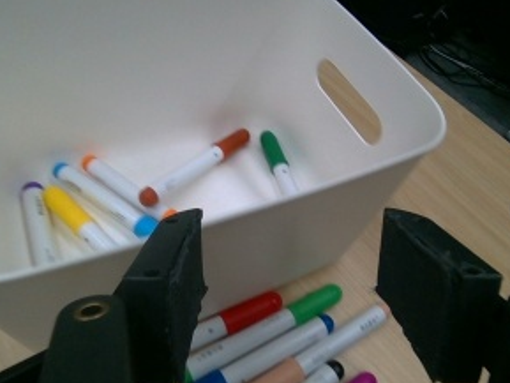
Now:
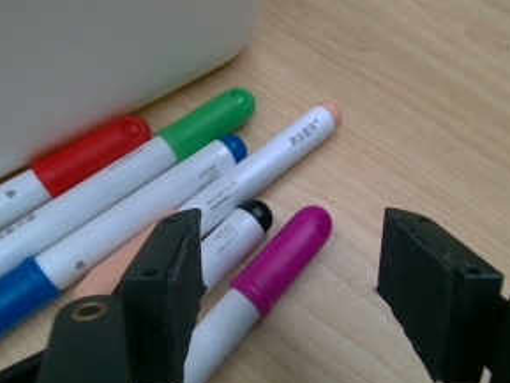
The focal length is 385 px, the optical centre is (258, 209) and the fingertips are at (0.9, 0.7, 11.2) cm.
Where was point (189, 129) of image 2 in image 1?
[304, 307]
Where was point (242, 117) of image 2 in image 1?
[333, 303]
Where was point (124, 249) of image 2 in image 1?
[267, 376]
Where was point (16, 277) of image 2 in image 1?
[211, 380]
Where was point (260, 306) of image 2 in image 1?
out of view
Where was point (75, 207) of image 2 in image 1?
[241, 343]
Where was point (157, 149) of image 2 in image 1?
[286, 316]
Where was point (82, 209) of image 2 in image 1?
[244, 345]
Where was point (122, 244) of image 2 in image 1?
[264, 372]
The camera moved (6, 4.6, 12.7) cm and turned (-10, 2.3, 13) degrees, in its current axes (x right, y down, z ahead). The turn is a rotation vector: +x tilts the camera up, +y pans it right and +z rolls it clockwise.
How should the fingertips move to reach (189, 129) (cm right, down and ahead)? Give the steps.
In image 1: (304, 307)
Lens distortion: small
Without the rotation = (304, 307) rotated by (10, -2.3, -13) degrees = (300, 227)
Disparity in x = 300 − 189 = 111 px
Pixels from centre = 300 − 258 = 42 px
Depth = (focal length × move right − pixels from centre × move ahead) ÷ disparity = (385 × 6 − 42 × 12.7) ÷ 111 = (2310 − 533.4) ÷ 111 = 1776.6 ÷ 111 = 16.0 cm
Right of the camera = (x − centre x) × depth ÷ focal length = (189 − 258) × 16.0 ÷ 385 = -2.9 cm
Down from the camera = (y − centre y) × depth ÷ focal length = (129 − 209) × 16.0 ÷ 385 = -3.3 cm
Offset = (right, down, depth) − fingertips = (-2.9, -3.3, 16.0) − (0.9, 0.7, 11.2) = (-3.8, -4.0, 4.8) cm
Between the fingers? no
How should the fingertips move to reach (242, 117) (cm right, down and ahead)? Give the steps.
In image 1: (333, 303)
Lens distortion: small
Without the rotation = (333, 303) rotated by (10, -2.3, -13) degrees = (327, 217)
Disparity in y = 217 − 117 = 100 px
Pixels from centre = 217 − 209 = 8 px
Depth = (focal length × move down − pixels from centre × move ahead) ÷ disparity = (385 × 4.6 − 8 × 12.7) ÷ 100 = (1771 − 101.6) ÷ 100 = 1669.4 ÷ 100 = 16.7 cm
Right of the camera = (x − centre x) × depth ÷ focal length = (242 − 258) × 16.7 ÷ 385 = -0.7 cm
Down from the camera = (y − centre y) × depth ÷ focal length = (117 − 209) × 16.7 ÷ 385 = -4.0 cm
Offset = (right, down, depth) − fingertips = (-0.7, -4.0, 16.7) − (0.9, 0.7, 11.2) = (-1.6, -4.7, 5.5) cm
Between the fingers? no
